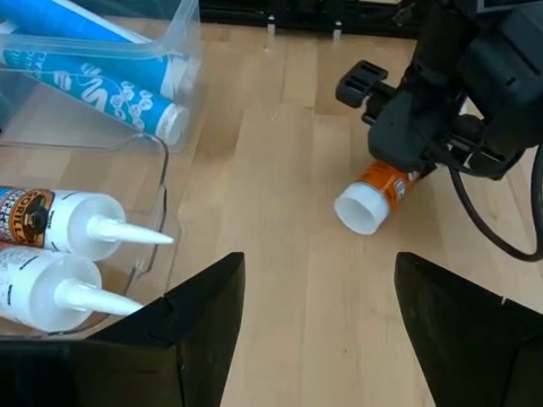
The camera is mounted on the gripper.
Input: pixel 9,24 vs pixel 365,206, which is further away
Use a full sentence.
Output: Between pixel 365,206 and pixel 9,24, the one that lies farther from the camera is pixel 9,24.
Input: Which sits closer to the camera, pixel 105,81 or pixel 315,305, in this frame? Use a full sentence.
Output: Of the two, pixel 105,81 and pixel 315,305, the one nearest the camera is pixel 315,305.
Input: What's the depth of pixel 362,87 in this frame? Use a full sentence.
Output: In this image, the depth of pixel 362,87 is roughly 34 cm.
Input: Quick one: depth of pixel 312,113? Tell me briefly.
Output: The photo places pixel 312,113 at a depth of 50 cm.
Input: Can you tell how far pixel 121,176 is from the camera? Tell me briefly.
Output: The z-distance from the camera to pixel 121,176 is 44 cm.
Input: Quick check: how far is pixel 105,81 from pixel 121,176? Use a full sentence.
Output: Measured point to point, pixel 105,81 and pixel 121,176 are 11 cm apart.
